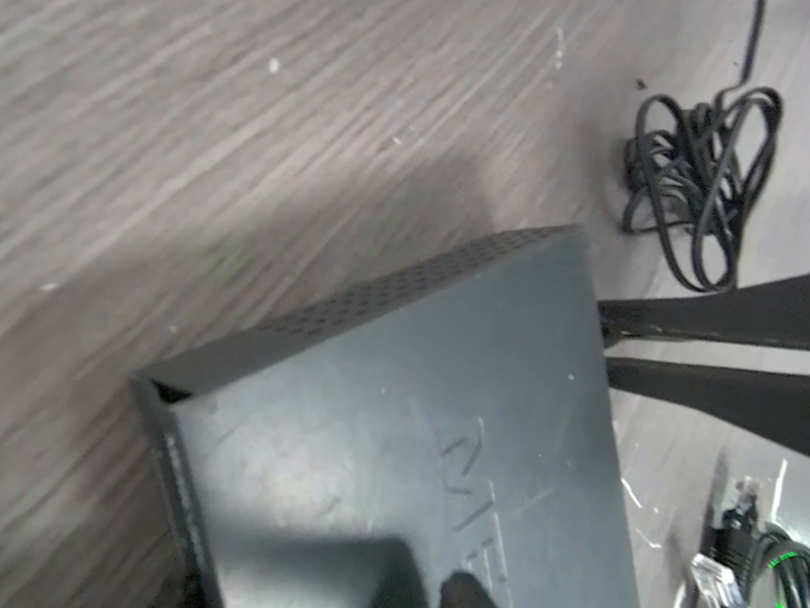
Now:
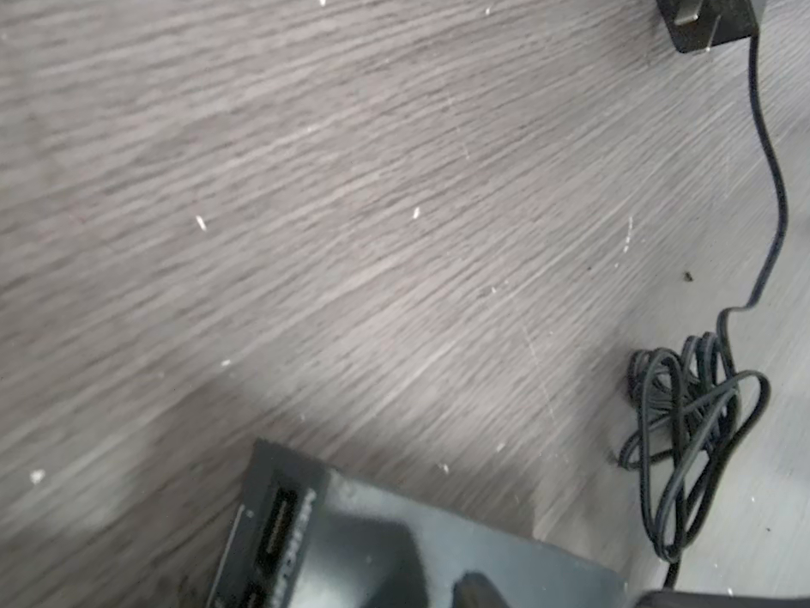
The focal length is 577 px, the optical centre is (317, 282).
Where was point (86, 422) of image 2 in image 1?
out of view
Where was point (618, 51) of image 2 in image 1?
out of view
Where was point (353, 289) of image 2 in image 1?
[206, 170]
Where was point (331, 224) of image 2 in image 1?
[157, 97]
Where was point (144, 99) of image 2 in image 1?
out of view
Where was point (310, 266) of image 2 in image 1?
[139, 153]
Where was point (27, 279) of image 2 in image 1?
out of view
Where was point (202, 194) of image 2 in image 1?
out of view
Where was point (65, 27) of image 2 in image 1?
out of view
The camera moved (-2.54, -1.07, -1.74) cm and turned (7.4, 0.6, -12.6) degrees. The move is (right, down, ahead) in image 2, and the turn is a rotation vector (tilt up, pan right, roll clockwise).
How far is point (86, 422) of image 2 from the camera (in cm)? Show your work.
Match in image 1: out of view, so can't triangulate
Depth by eye: about 8.9 cm
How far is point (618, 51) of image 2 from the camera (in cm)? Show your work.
Match in image 1: out of view, so can't triangulate
Depth by eye: about 18.8 cm
